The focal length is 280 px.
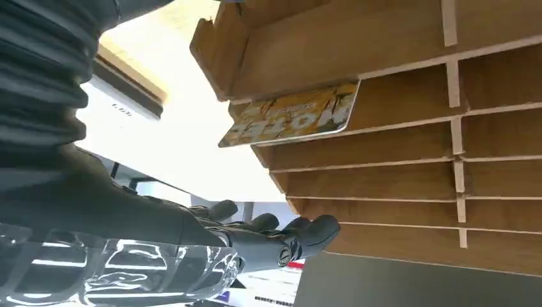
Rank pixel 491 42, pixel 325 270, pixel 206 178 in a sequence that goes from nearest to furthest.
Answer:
pixel 491 42, pixel 325 270, pixel 206 178

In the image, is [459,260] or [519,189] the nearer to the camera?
[519,189]

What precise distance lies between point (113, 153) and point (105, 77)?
289 millimetres

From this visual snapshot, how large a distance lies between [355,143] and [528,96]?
70 millimetres

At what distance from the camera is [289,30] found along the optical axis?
0.141m

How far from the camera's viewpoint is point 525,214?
0.136 meters

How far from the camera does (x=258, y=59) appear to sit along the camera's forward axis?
0.144m

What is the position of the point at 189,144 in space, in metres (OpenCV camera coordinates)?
(-0.125, -0.017, 0.420)

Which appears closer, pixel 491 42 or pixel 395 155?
pixel 491 42

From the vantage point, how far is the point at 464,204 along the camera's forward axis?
14.9 centimetres

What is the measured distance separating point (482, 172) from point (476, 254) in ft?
0.191

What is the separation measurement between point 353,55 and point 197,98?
220 millimetres

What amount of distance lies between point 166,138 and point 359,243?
1.042ft

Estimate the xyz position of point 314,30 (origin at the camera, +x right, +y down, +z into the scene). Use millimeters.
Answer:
(20, -60, 131)

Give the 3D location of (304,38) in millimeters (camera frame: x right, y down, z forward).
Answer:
(16, -57, 132)

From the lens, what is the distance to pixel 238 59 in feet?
0.489

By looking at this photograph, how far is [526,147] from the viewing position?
108 mm

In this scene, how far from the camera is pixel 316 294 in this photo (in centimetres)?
28.7

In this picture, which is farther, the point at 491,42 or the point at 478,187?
the point at 478,187

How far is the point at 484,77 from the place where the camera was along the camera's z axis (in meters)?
0.107

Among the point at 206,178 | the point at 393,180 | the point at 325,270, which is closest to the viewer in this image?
the point at 393,180

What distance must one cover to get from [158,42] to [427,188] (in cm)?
22.5

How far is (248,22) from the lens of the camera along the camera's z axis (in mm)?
156
